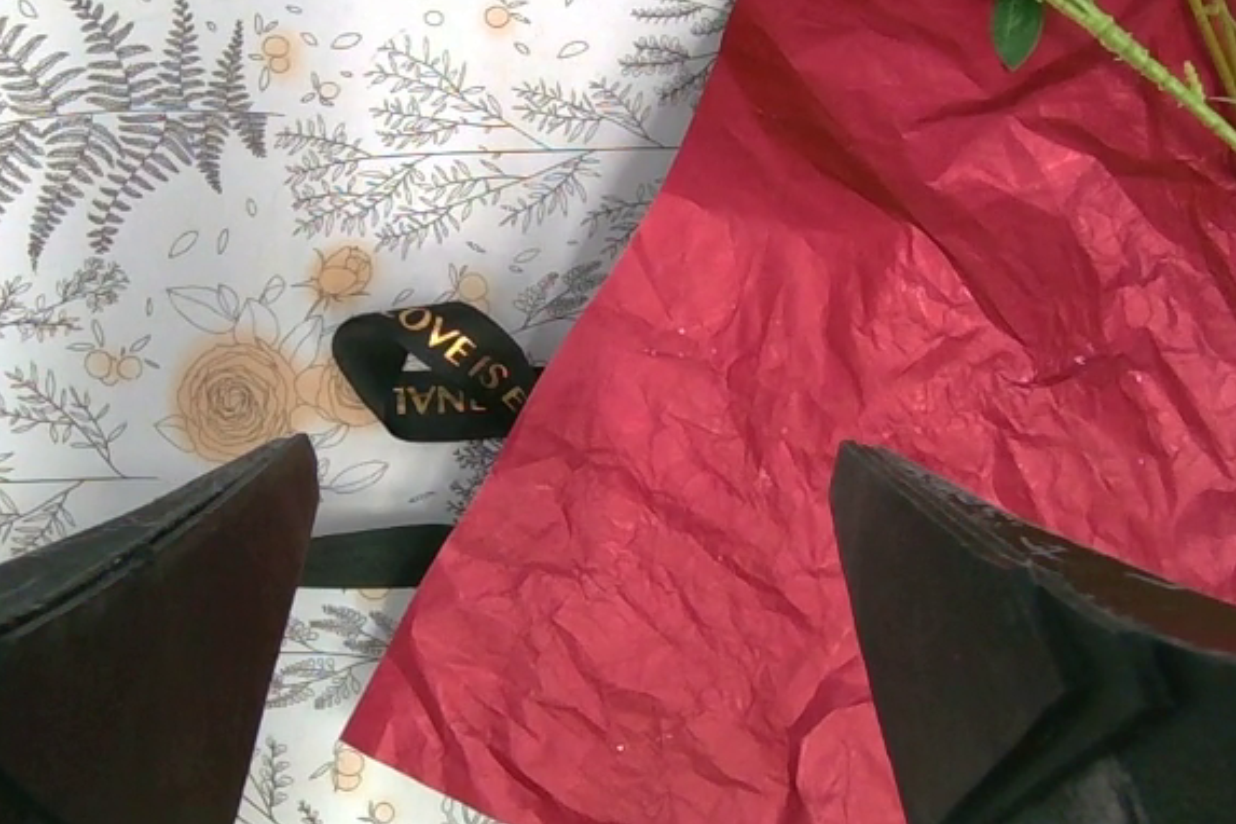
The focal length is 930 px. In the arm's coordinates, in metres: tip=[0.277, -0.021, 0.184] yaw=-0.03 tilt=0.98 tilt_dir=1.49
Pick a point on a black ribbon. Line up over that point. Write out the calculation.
Black ribbon: at (456, 400)
Spot straight below the gripper: (543, 457)
Gap right in the picture ≈ -0.028 m
Gap up in the picture ≈ 0.018 m
Picture right, in the arm's axes = (cos(yaw), sin(yaw)) = (cos(-0.03), sin(-0.03)) = (1.000, -0.030)
Picture up, in the arm's axes = (-sin(yaw), cos(yaw)) = (0.030, 1.000)
Move = gap right · picture right + gap up · picture up = -0.028 · (1.000, -0.030) + 0.018 · (0.030, 1.000) = (-0.027, 0.019) m
Goal = tip + move = (0.277, -0.021) + (-0.027, 0.019) = (0.250, -0.002) m
Length of the move = √((-0.027)² + 0.019²) = 0.033 m
Lined up before the move (within 0.02 m)? 0.033 ≥ 0.02, so no
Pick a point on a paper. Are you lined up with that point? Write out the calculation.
Paper: at (939, 275)
Spot straight below the gripper: (543, 457)
Gap right in the picture ≈ 0.135 m
Gap up in the picture ≈ 0.062 m
Picture right, in the arm's axes = (cos(yaw), sin(yaw)) = (cos(-0.03), sin(-0.03)) = (1.000, -0.030)
Picture up, in the arm's axes = (-sin(yaw), cos(yaw)) = (0.030, 1.000)
Move = gap right · picture right + gap up · picture up = 0.135 · (1.000, -0.030) + 0.062 · (0.030, 1.000) = (0.137, 0.058) m
Goal = tip + move = (0.277, -0.021) + (0.137, 0.058) = (0.414, 0.037) m
Length of the move = √(0.137² + 0.058²) = 0.149 m
Lined up (within 0.02 m)? 0.149 ≥ 0.02, so no
